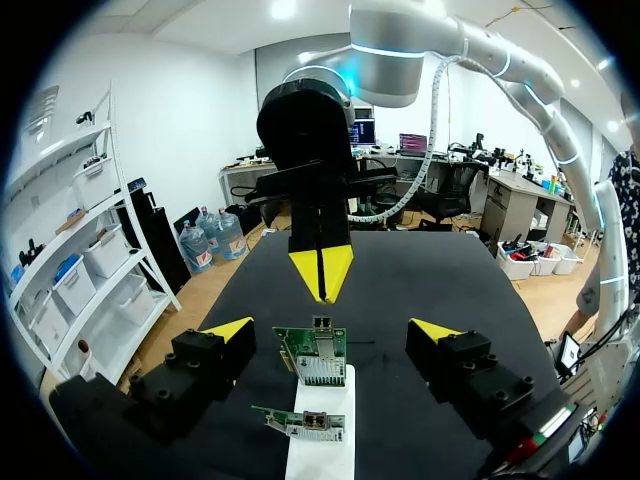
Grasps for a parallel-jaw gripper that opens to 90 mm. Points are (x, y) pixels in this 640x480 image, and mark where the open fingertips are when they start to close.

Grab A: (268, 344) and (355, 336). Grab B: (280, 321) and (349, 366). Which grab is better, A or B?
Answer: A

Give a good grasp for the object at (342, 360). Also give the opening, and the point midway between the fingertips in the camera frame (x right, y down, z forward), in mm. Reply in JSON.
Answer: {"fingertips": [[269, 344], [355, 343]], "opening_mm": 85, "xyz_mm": [-18, 96, 184]}

